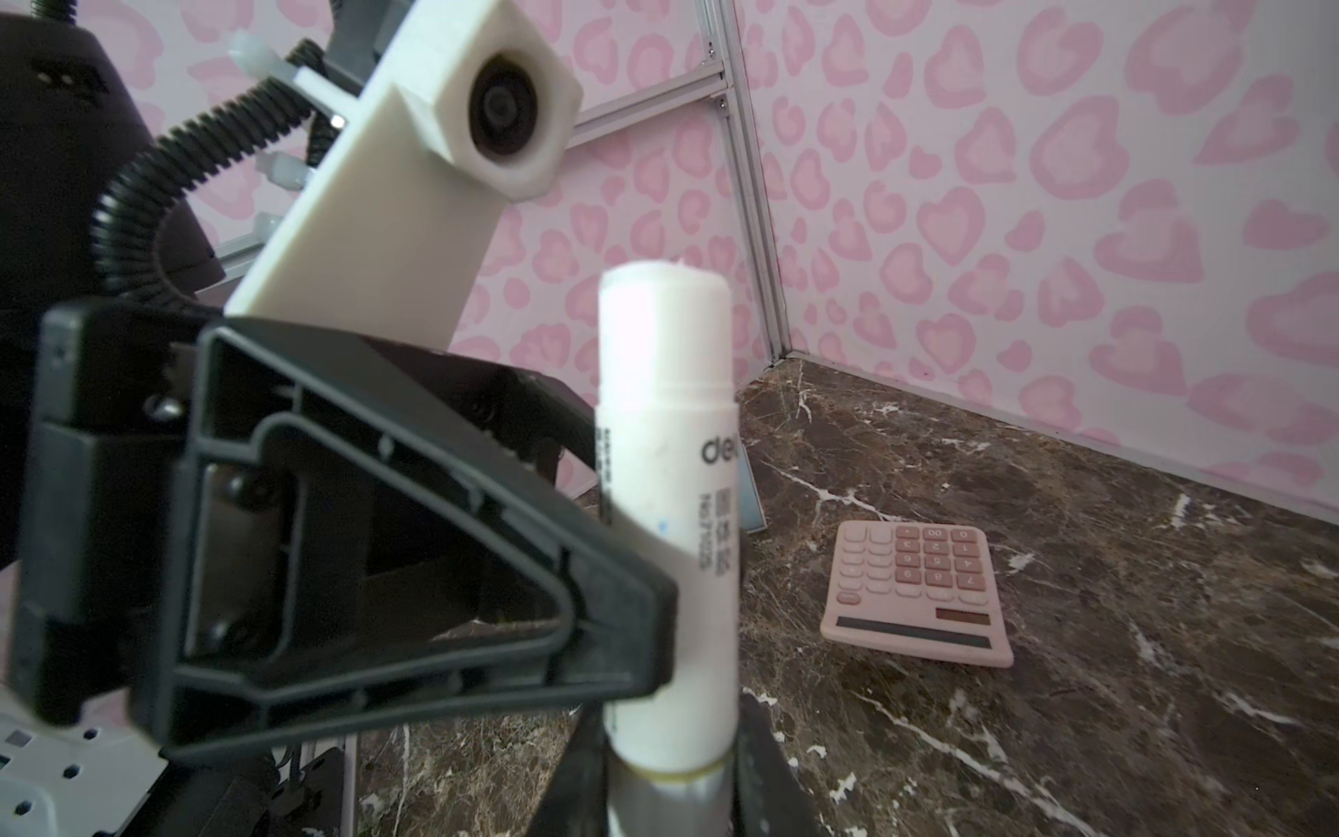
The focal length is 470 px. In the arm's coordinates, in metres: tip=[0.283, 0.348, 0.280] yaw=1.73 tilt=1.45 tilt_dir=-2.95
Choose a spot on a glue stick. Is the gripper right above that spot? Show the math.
Glue stick: pixel (667, 464)
Spot straight below the gripper: (660, 688)
Offset right in the picture ≈ 0.017 m
Offset up in the picture ≈ 0.003 m
Picture right, in the arm's axes = (cos(yaw), sin(yaw)) = (cos(1.73), sin(1.73)) = (-0.159, 0.987)
Picture up, in the arm's axes = (-sin(yaw), cos(yaw)) = (-0.987, -0.159)
Move = offset right * picture right + offset up * picture up = 0.017 * (-0.159, 0.987) + 0.003 * (-0.987, -0.159) = (-0.006, 0.016) m
New position = tip + move = (0.283, 0.348) + (-0.006, 0.016) = (0.277, 0.364) m
Distance to move = sqrt((-0.006)^2 + 0.016^2) = 0.017 m
Lined up (within 0.02 m)? 0.017 < 0.02, so yes
